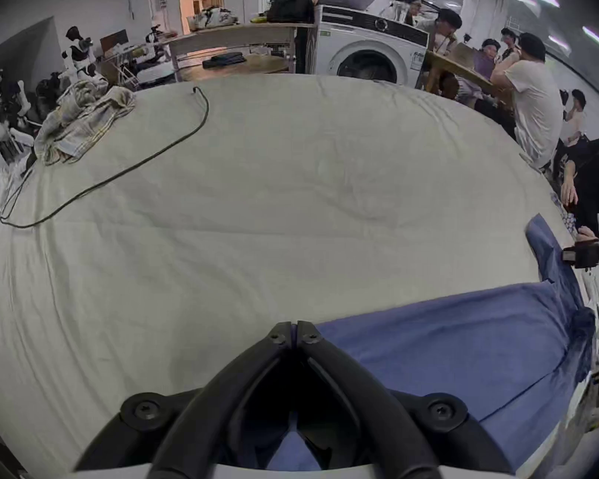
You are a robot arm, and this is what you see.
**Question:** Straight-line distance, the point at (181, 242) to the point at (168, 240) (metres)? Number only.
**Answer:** 0.017

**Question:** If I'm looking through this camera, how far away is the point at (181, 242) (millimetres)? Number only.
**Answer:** 193

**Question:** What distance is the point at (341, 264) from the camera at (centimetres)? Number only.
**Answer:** 19.5

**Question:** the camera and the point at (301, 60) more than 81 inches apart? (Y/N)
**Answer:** N

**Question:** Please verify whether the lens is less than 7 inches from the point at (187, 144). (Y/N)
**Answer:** N

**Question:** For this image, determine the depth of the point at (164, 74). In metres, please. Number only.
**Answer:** 2.065

